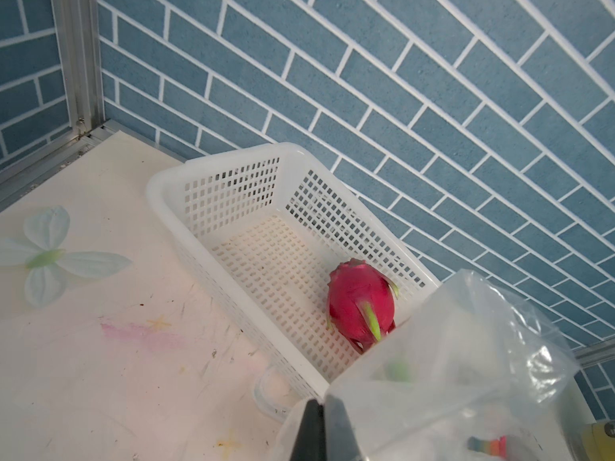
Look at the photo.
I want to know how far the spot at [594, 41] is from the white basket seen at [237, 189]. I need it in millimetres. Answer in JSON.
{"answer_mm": 453}
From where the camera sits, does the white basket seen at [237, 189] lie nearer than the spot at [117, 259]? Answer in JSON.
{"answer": false}
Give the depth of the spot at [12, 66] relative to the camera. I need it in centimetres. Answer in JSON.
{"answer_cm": 34}
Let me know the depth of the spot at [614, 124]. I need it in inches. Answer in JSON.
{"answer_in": 13}
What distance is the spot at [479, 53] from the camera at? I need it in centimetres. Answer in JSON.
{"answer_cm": 32}
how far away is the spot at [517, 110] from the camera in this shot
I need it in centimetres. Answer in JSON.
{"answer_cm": 35}
